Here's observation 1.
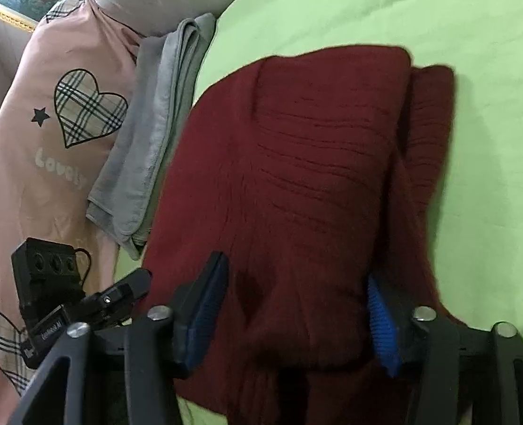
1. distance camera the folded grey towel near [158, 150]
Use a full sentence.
In camera coordinates, the folded grey towel near [158, 150] has a depth of 19.2 inches.
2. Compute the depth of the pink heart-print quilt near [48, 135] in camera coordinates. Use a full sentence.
The pink heart-print quilt near [48, 135] has a depth from the camera of 19.7 inches.
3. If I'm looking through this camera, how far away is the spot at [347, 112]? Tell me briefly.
The spot at [347, 112] sits 5.0 inches from the camera.
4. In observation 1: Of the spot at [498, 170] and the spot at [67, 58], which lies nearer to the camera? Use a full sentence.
Between the spot at [498, 170] and the spot at [67, 58], the one closer to the camera is the spot at [498, 170].
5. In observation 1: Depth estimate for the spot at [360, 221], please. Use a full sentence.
The estimated depth of the spot at [360, 221] from the camera is 4.5 inches.
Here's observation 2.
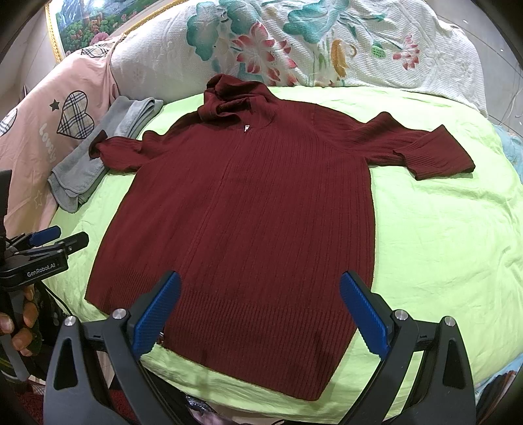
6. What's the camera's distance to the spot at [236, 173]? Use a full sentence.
The camera is separated from the spot at [236, 173] by 13.5 inches.
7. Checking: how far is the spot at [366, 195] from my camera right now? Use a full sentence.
The picture puts the spot at [366, 195] at a depth of 9.7 inches.
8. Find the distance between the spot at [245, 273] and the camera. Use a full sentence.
From where the picture was taken, the spot at [245, 273] is about 8.9 inches away.
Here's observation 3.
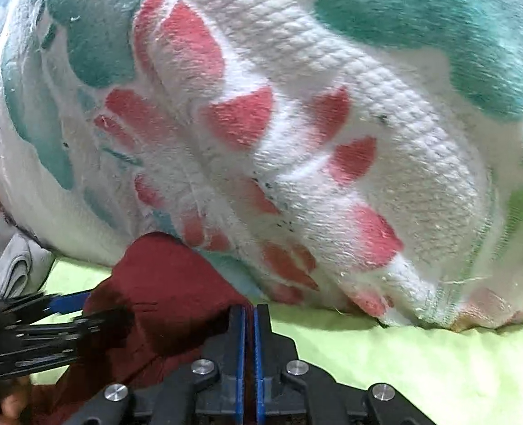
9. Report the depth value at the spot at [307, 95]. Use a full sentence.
The range from the camera to the spot at [307, 95] is 4.4 inches.
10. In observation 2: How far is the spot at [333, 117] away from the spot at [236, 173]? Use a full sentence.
The 3D distance between the spot at [333, 117] and the spot at [236, 173] comes to 10.0 inches.
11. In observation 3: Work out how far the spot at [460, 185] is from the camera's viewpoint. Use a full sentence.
As far as I can tell, the spot at [460, 185] is 4.2 inches from the camera.
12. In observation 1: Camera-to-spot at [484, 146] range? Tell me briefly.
The depth at the spot at [484, 146] is 4.6 inches.
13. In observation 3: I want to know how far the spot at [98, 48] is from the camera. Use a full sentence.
From the lens, the spot at [98, 48] is about 4.5 inches away.
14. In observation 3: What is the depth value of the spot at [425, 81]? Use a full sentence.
The z-distance from the camera to the spot at [425, 81] is 3.7 inches.
